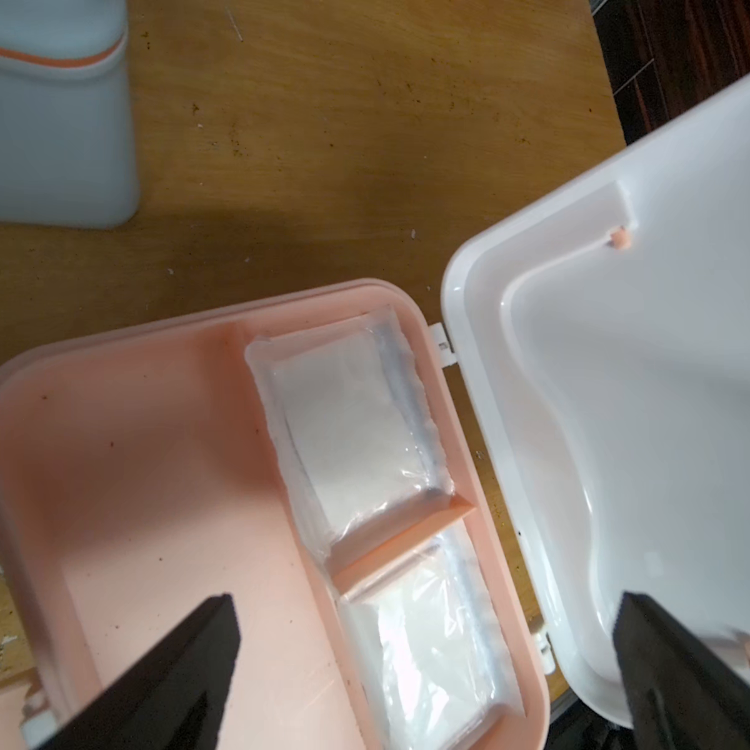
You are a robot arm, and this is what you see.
From the fingertips, how far forward (along the gripper axis) is the lid located at 735,386?
Answer:
7 cm
What horizontal-and-vertical displacement aligns the gripper with the lid located at 735,386?
Answer:
11 cm right, then 2 cm up
